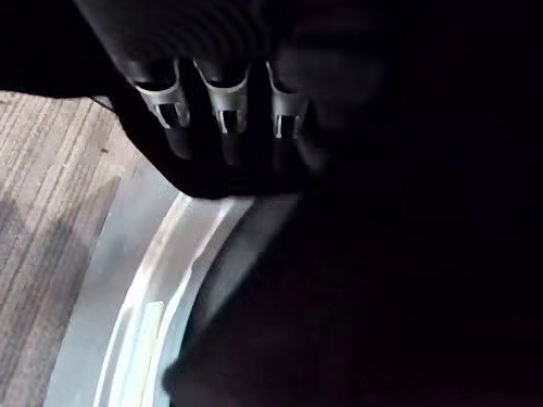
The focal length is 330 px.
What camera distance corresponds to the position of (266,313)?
0.061 meters

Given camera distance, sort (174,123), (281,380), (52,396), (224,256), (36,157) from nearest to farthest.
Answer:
(281,380) < (174,123) < (224,256) < (52,396) < (36,157)

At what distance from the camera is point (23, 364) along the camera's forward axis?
386 millimetres

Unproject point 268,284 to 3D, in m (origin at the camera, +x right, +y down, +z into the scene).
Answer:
(-0.001, 0.016, 0.063)

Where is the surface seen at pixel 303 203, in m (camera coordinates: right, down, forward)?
(0.006, 0.000, 0.064)

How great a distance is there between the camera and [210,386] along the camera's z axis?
0.202 feet

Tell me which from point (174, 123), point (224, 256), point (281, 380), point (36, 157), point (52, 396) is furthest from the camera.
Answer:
point (36, 157)

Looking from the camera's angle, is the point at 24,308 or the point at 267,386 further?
the point at 24,308

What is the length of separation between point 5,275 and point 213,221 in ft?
1.057

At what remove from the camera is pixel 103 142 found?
0.527 m

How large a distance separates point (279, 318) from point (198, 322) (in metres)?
0.196

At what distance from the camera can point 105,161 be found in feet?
1.714

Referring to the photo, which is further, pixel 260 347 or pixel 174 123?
pixel 174 123

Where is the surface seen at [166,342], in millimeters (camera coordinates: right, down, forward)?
(-81, 108, 245)

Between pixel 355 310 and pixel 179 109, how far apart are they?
0.074 meters

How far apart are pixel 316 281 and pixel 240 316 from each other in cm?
1.7

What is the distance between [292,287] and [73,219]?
0.499 metres

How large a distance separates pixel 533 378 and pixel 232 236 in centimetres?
20.1

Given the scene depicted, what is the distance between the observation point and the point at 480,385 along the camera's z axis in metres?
0.049

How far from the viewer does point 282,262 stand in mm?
63

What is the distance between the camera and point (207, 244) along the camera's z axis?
10.24 inches

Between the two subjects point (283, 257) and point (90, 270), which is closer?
point (283, 257)

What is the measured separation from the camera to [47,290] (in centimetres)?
42.4
